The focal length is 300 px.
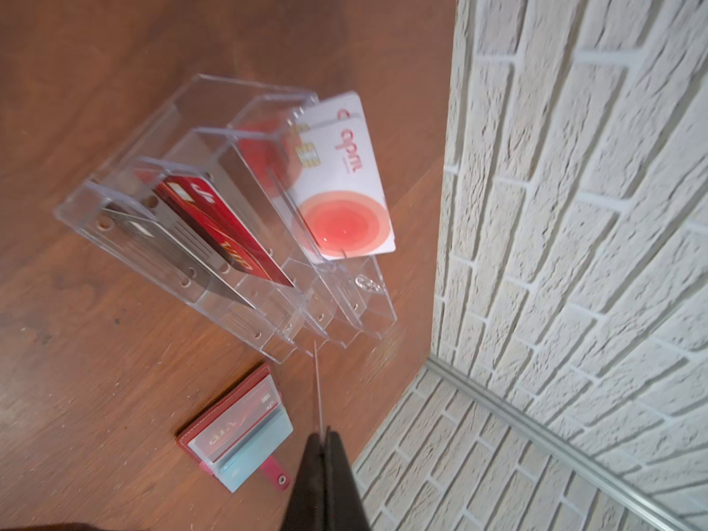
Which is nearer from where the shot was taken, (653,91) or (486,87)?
(653,91)

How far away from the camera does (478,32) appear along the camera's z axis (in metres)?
0.341

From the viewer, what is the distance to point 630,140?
12.84 inches

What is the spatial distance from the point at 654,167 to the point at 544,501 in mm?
700

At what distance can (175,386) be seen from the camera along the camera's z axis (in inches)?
9.13

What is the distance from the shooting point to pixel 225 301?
238 mm

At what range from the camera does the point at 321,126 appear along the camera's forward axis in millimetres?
119

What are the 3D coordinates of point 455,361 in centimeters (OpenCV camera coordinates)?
(27.5, 25.1, 84.8)

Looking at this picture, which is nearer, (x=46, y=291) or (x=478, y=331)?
(x=46, y=291)

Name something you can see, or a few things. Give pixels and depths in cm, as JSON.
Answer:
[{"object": "holder", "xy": [224, 414], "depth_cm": 27.9}]

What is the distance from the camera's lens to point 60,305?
0.151 metres

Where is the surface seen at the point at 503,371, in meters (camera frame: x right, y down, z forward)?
(0.347, 0.234, 0.728)

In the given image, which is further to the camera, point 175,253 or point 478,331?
point 478,331

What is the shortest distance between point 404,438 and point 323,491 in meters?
0.845

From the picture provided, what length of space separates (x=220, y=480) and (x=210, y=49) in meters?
0.374

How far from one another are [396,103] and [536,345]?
511 mm

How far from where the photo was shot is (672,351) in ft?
1.428

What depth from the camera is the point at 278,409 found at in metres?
0.350
